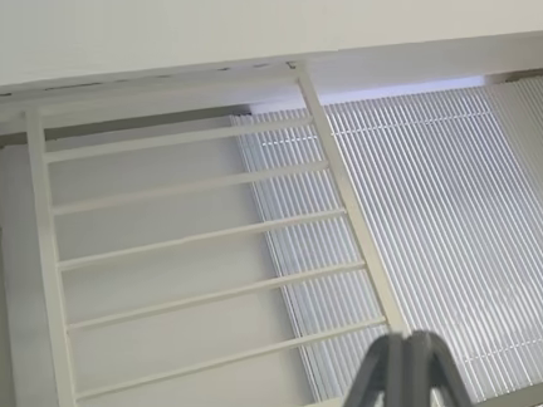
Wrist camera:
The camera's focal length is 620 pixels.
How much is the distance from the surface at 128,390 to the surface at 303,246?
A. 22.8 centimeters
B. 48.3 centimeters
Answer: B
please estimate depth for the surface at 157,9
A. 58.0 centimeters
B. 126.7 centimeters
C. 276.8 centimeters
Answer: B
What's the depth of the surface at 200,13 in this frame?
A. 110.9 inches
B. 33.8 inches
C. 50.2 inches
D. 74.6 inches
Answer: C
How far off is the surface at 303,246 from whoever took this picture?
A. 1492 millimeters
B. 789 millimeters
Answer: A
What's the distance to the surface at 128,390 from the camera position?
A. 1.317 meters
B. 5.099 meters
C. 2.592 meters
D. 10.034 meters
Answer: A
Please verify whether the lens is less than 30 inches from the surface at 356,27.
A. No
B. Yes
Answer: A
